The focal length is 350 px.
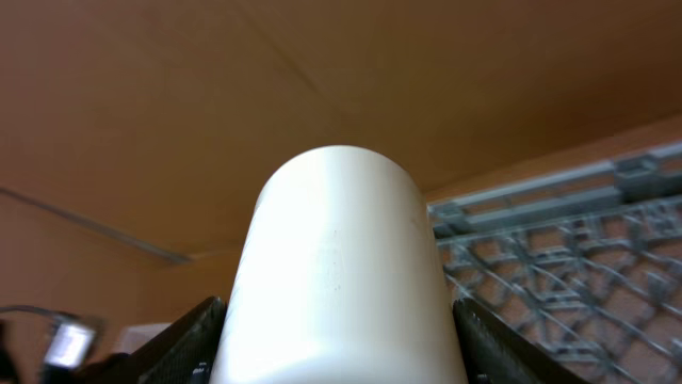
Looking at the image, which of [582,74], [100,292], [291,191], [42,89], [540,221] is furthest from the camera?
[100,292]

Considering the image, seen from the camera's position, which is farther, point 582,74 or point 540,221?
point 540,221

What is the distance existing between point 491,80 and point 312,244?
0.37 meters

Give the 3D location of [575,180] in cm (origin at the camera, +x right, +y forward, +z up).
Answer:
(24.7, 35.6, 1.0)

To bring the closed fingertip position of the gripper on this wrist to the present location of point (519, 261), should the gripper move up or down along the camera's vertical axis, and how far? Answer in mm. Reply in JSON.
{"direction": "down", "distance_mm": 54}

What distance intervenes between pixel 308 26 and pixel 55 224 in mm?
831

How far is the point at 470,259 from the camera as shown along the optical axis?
1.533 ft

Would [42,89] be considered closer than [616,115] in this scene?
No

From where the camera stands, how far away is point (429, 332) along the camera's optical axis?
0.07 meters

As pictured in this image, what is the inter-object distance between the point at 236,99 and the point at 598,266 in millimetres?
475

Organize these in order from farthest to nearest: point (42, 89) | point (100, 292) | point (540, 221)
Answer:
1. point (100, 292)
2. point (42, 89)
3. point (540, 221)

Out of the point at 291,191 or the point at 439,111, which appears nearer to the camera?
the point at 291,191

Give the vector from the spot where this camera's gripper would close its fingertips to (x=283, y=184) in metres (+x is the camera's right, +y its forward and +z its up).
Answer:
(-0.016, 0.012, 0.037)

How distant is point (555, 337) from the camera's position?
14.46 inches

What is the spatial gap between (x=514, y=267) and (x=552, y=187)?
11.9 cm

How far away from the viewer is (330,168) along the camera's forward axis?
104 mm

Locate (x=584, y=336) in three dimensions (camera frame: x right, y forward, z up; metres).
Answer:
(0.255, 0.353, -0.151)

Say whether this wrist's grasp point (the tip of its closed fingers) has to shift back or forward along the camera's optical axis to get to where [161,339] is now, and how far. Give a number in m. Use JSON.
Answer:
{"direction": "back", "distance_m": 0.027}

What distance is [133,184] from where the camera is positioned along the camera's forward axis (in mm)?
682

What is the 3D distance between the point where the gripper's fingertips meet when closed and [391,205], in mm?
34

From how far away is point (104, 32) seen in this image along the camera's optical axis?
15.42 inches

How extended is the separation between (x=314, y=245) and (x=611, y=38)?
15.55 inches

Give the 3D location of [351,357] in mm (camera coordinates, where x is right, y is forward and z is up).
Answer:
(2, 63, -30)

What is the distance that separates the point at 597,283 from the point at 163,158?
2.105 feet

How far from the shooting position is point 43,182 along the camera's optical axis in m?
0.74

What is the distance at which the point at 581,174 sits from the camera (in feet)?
1.14

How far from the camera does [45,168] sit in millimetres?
685
